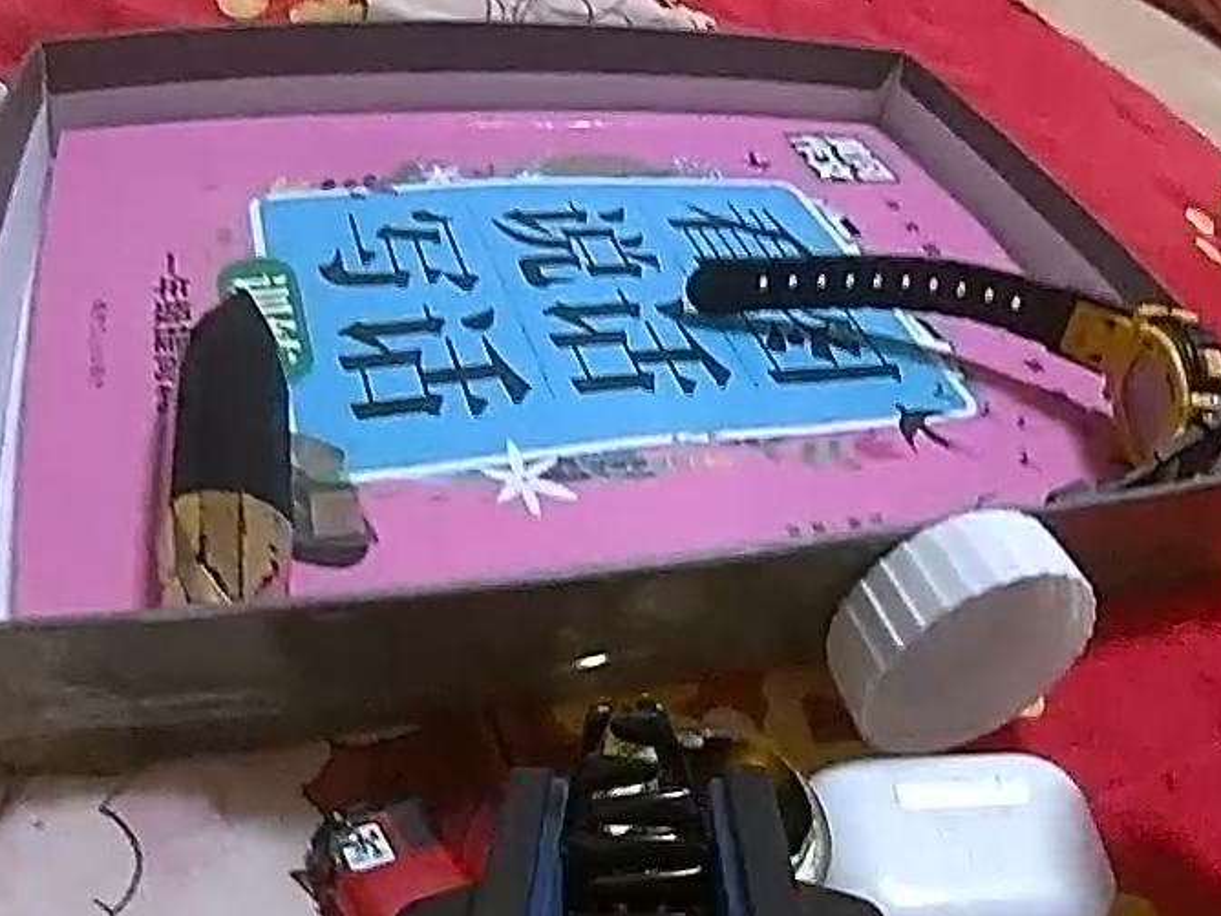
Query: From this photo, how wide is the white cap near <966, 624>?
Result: 4.7 cm
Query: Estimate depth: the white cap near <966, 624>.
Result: 18.6 cm
